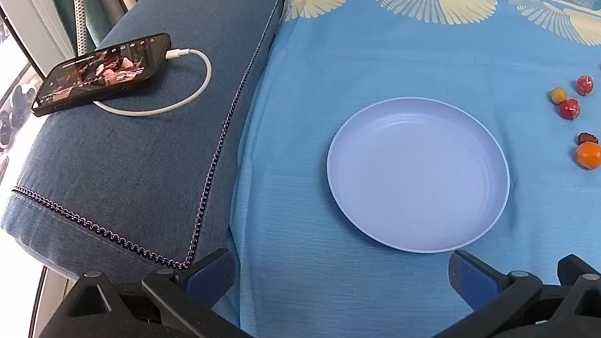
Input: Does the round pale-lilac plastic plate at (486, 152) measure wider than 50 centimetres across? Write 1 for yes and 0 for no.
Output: 0
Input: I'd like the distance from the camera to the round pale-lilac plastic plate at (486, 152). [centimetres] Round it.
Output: about 35 centimetres
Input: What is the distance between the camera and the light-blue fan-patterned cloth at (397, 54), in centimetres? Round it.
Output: about 47 centimetres
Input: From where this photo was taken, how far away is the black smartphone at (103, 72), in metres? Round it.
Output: about 0.24 metres
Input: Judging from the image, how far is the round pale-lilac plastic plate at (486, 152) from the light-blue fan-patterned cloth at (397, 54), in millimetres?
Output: about 217 millimetres
